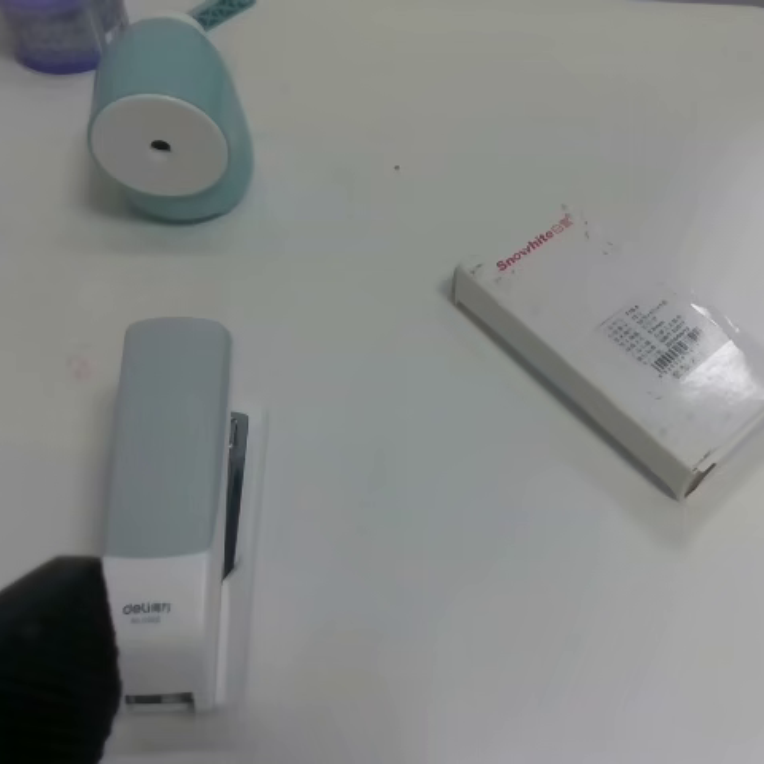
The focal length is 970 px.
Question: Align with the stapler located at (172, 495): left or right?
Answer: Left

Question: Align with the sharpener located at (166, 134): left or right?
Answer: Left

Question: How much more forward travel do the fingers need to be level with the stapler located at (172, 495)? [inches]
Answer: 8.1 in

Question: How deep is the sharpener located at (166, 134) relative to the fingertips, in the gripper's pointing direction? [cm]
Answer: 35.2 cm

